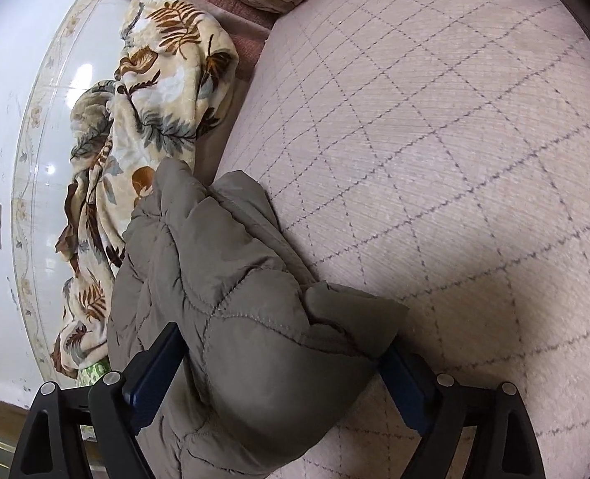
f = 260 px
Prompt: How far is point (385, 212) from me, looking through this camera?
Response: 12.1 centimeters

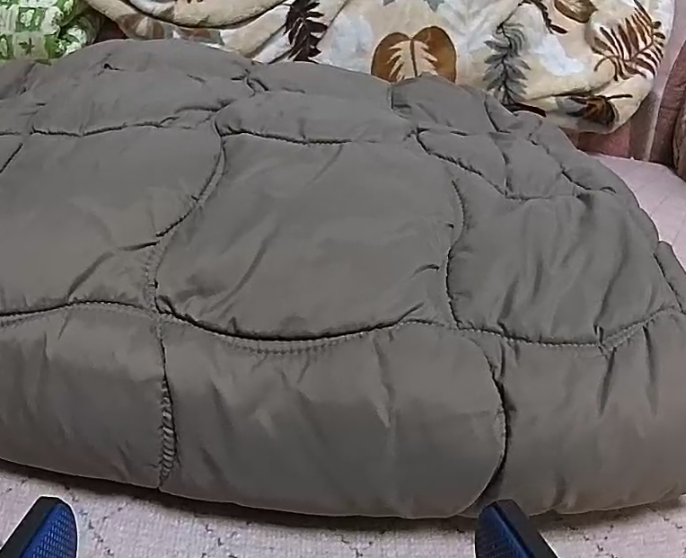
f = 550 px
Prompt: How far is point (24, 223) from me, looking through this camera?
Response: 17.1 centimeters

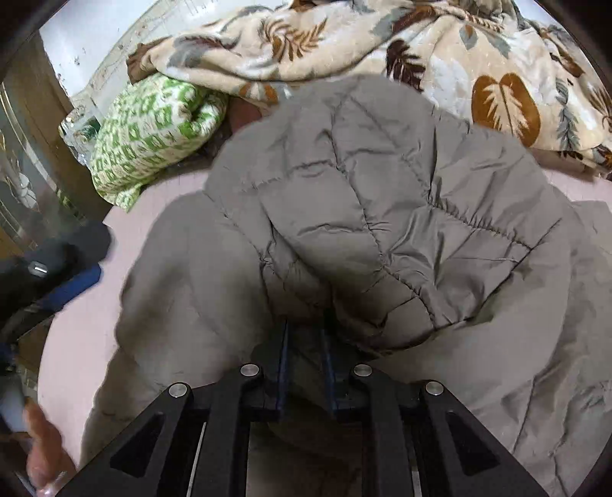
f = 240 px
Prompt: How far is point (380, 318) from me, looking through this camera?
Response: 11.0 centimeters

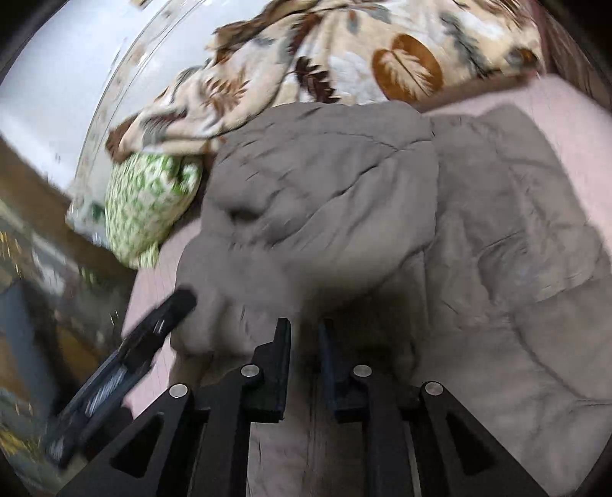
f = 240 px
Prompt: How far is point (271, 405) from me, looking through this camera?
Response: 6.5 centimeters

